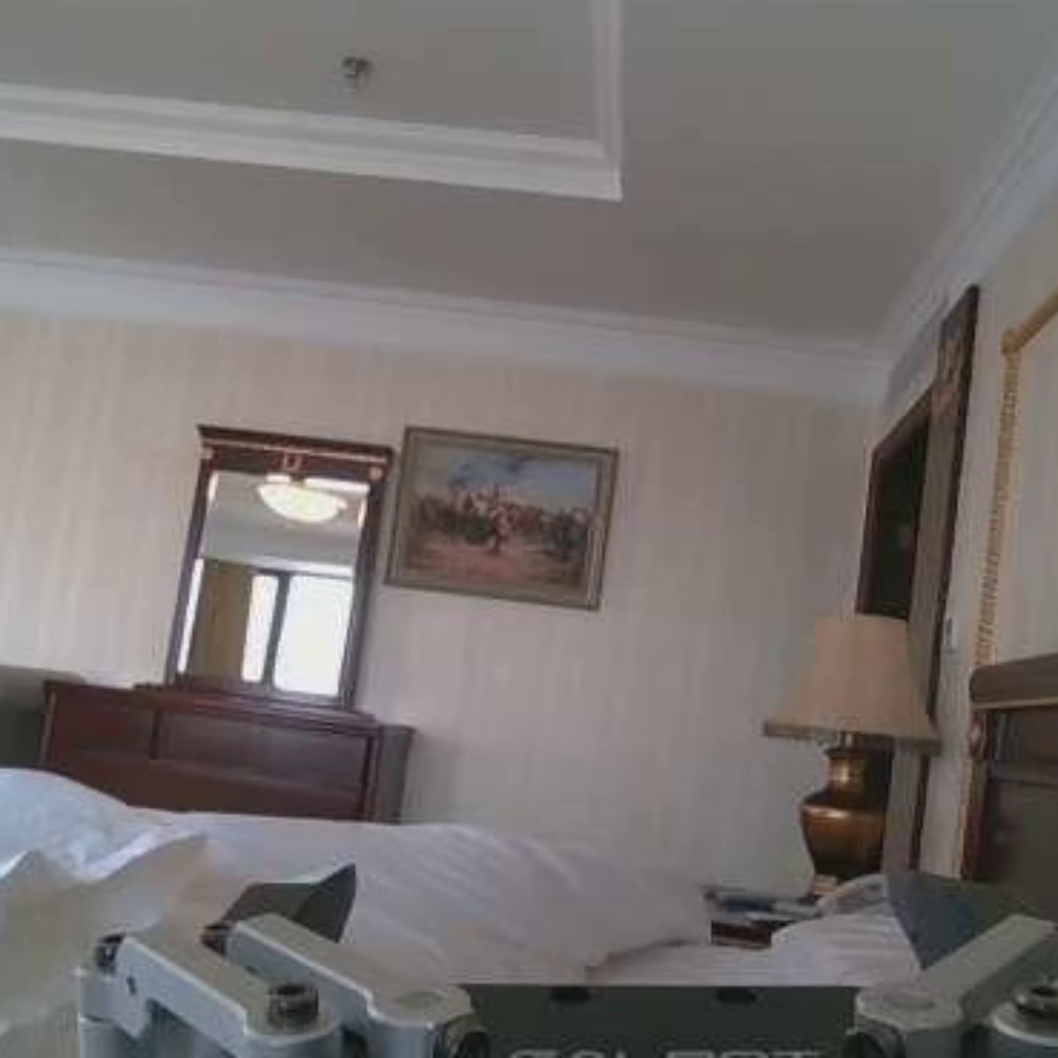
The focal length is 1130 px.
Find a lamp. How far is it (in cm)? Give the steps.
Location: (855, 701)
Edges: (820, 621), (883, 854)
Span in the image = √((883 − 820)² + (854 − 621)²) = 241 px
True span ≈ 58.0 cm
Depth = focal length × true span ÷ span in the image = 1130 × 58.0 ÷ 241 = 272.0 cm
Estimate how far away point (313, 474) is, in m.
4.135
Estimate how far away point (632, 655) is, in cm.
406.0
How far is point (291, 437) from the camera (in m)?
4.090
